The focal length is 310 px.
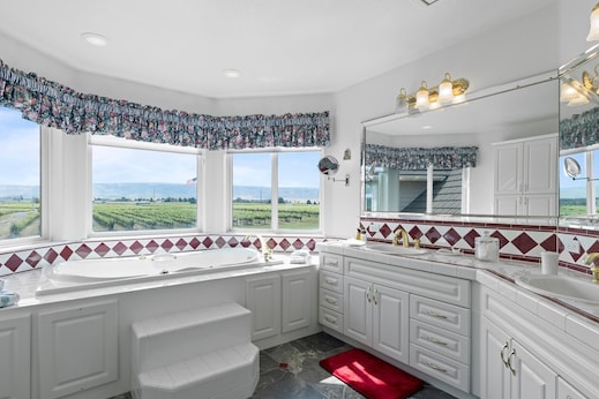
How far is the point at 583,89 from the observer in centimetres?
187

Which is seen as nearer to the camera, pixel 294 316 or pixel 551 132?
pixel 551 132

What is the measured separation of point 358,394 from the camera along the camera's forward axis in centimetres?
201

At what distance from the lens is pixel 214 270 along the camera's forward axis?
2.45 m

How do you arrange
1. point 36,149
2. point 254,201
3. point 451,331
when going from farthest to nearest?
point 254,201, point 36,149, point 451,331

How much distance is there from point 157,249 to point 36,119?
5.13 feet

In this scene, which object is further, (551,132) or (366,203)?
(366,203)

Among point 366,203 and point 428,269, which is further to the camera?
point 366,203

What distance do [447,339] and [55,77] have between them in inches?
145

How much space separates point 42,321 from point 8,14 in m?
2.00

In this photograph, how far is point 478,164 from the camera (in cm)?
241

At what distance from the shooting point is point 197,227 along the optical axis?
3681mm

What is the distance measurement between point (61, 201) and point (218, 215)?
155 cm

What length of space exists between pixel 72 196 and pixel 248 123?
75.5 inches

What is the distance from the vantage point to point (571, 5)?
1.97 metres

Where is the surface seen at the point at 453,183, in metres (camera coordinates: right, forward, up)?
(1.21, 2.55, 0.12)

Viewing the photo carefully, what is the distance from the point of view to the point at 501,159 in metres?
2.28

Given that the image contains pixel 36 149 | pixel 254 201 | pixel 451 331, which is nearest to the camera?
pixel 451 331

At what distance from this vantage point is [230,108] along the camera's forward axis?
3.64 metres

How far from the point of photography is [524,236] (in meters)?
2.19

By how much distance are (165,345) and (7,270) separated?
1451 mm

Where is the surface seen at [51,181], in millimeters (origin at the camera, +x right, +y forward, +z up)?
(-2281, 2722, 162)

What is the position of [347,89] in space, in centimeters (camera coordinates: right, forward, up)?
(50, 338, 116)
